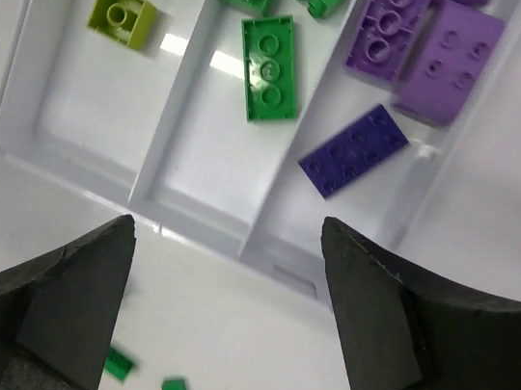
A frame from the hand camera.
Asked which side of the square yellow-green brick at (122, 15) the green brick at (267, 38) is on, which answer would be the truth, right or left? -> right
Seen from the camera, which direction should I sweep my arm to get from the green brick at (267, 38) over to the square yellow-green brick at (122, 15): right or left? -> left
